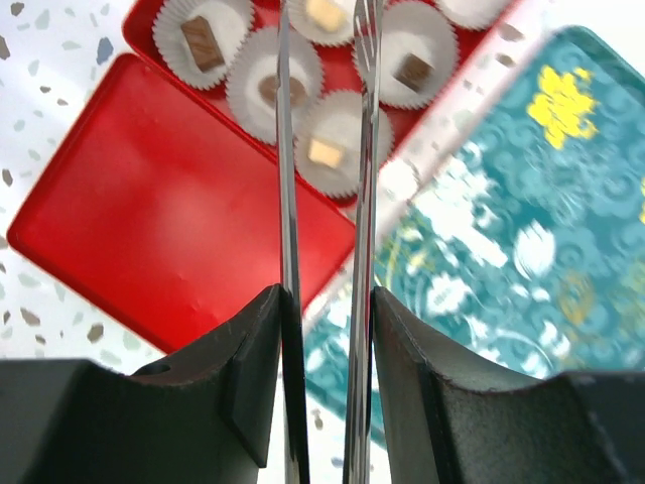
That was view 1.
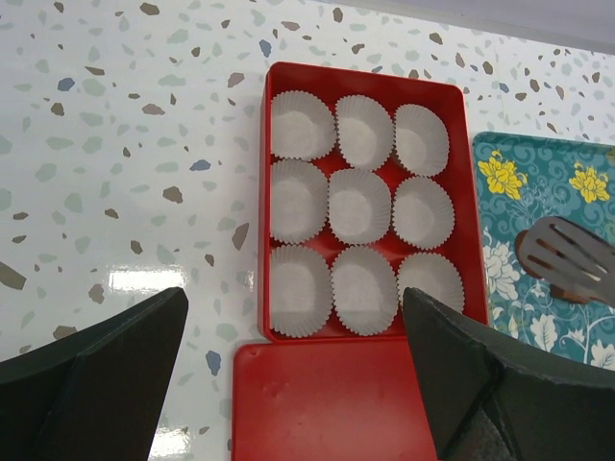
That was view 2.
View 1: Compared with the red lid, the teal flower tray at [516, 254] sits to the right in the photo.
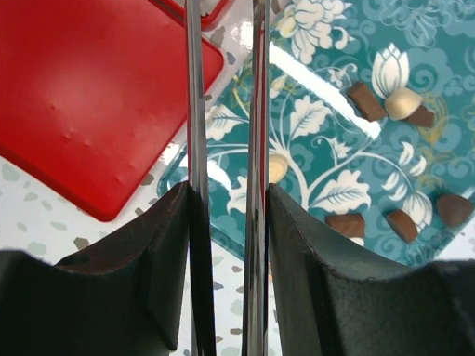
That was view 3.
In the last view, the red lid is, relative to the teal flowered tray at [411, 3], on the left.
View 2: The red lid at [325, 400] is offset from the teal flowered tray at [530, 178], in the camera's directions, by 25.3 cm left, 22.2 cm down and 10.5 cm back.
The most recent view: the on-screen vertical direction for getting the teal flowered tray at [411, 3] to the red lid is down
